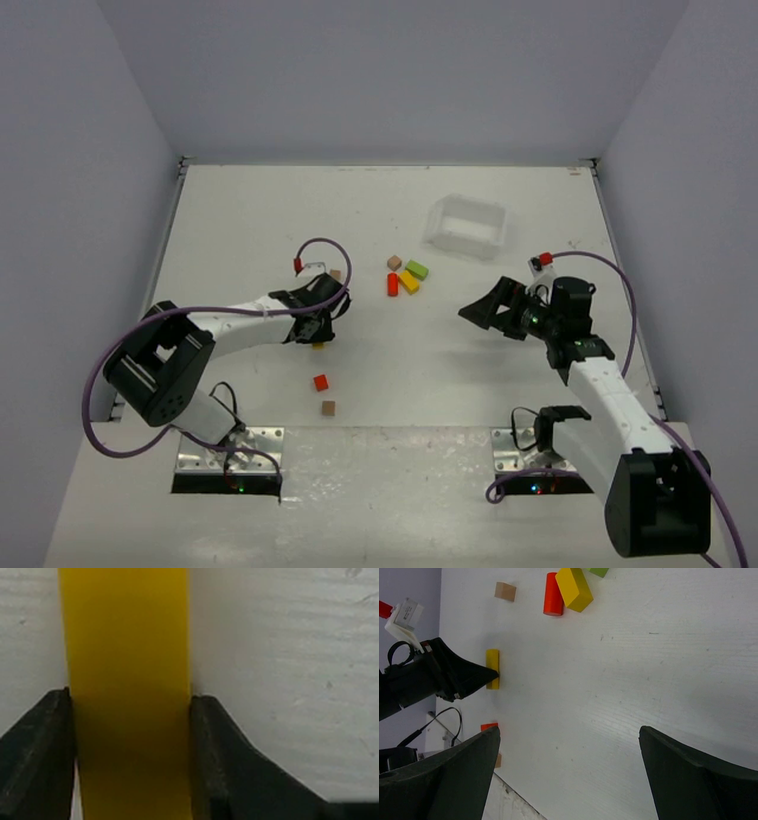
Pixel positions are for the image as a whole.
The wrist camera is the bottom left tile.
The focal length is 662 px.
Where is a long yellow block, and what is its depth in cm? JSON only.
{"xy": [127, 660], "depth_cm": 13.5}
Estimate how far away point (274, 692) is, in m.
0.15
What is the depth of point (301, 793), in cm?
8.9
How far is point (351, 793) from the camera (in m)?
0.16
